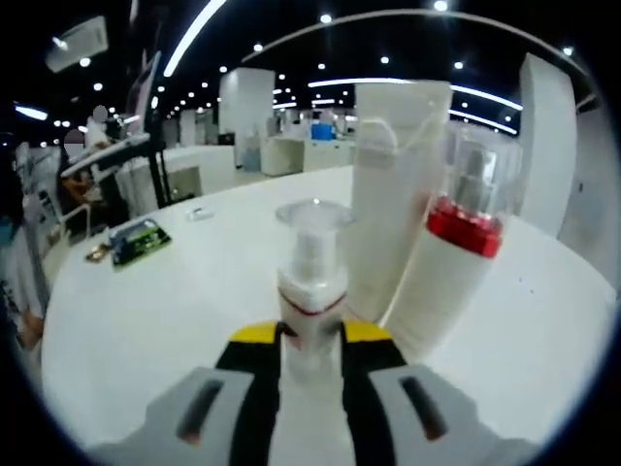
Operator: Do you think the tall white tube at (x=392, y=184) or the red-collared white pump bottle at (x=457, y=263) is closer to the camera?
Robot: The red-collared white pump bottle.
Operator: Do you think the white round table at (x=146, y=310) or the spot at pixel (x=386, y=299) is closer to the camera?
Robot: The spot at pixel (x=386, y=299).
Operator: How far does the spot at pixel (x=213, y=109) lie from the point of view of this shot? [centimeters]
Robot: Depth: 421.2 cm.
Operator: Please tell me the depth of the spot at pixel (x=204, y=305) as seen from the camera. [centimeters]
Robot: Somewhere near 17.4 cm.
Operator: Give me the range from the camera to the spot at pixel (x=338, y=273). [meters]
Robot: I'd say 0.092 m.
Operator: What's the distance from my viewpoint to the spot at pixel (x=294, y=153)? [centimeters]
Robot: It's 357.8 cm away.
